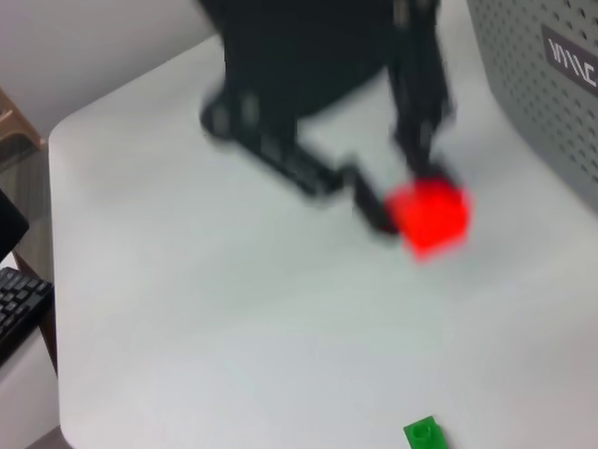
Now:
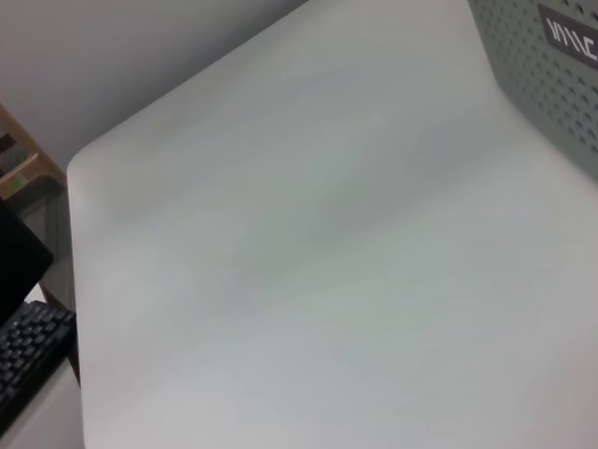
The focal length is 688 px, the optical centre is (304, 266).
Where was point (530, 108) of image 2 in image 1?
[522, 120]
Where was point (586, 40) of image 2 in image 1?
[586, 66]
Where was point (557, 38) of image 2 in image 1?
[557, 59]
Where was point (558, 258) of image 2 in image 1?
[540, 271]
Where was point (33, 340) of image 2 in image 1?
[4, 307]
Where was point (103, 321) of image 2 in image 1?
[81, 301]
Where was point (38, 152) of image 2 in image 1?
[12, 109]
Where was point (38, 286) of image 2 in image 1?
[11, 254]
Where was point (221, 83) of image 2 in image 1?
[211, 63]
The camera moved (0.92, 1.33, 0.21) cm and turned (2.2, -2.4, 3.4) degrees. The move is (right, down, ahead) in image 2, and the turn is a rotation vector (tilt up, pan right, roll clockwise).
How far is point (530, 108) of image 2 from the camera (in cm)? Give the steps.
Same point in image 1: (522, 120)
Lens distortion: small
Without the rotation = (522, 120) rotated by (-2.2, 2.4, -3.4) degrees = (544, 132)
Shift in y = 132 - 108 = 24 px
Pixels from centre = 132 - 266 = -134 px
Depth = (focal length × move down - pixels from centre × move ahead) / shift = (688 × 1.33 - (-134) × 0.21) / 24 = (915.04 - (-28.14)) / 24 = 943.18 / 24 = 39.3 cm
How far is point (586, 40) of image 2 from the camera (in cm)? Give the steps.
Same point in image 1: (586, 66)
Lens distortion: small
Without the rotation = (586, 66) rotated by (-2.2, 2.4, -3.4) degrees = (605, 74)
Shift in y = 74 - 40 = 34 px
Pixels from centre = 74 - 266 = -192 px
Depth = (focal length × move down - pixels from centre × move ahead) / shift = (688 × 1.33 - (-192) × 0.21) / 34 = (915.04 - (-40.32)) / 34 = 955.36 / 34 = 28.1 cm
